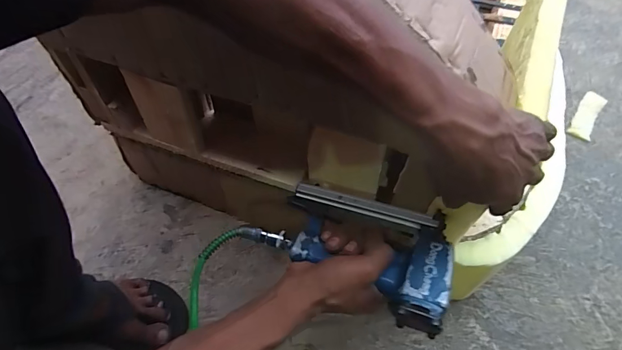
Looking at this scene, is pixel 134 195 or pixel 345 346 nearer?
pixel 345 346

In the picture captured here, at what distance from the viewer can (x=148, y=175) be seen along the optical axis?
2.456 ft

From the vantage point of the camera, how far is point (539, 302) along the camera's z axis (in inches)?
24.53

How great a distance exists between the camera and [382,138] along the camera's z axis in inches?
15.71

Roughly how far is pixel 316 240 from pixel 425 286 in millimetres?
126

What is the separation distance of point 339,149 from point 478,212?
0.17 metres

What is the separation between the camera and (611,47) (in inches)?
40.20

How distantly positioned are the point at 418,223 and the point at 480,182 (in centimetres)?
14.9

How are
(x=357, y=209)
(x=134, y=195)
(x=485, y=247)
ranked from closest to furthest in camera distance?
(x=357, y=209), (x=485, y=247), (x=134, y=195)

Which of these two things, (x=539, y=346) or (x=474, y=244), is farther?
(x=539, y=346)

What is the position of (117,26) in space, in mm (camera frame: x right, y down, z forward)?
(-228, -175, 437)

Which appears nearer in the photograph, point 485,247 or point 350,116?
point 350,116

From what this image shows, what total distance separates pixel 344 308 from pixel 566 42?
3.531ft

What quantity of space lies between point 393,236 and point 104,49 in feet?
1.41

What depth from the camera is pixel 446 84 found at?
0.850 ft

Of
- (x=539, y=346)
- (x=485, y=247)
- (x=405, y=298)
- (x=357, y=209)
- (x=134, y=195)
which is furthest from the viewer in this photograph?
(x=134, y=195)

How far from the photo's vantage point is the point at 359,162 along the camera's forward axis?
1.490 ft

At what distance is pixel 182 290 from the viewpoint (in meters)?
0.64

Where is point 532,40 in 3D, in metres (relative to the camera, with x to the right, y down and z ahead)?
(0.262, -0.160, 0.445)

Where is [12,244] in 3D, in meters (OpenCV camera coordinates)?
(-0.308, 0.071, 0.382)

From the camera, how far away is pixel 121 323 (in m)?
0.56

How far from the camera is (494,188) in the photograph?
0.963ft

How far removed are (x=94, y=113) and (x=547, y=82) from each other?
2.159 feet
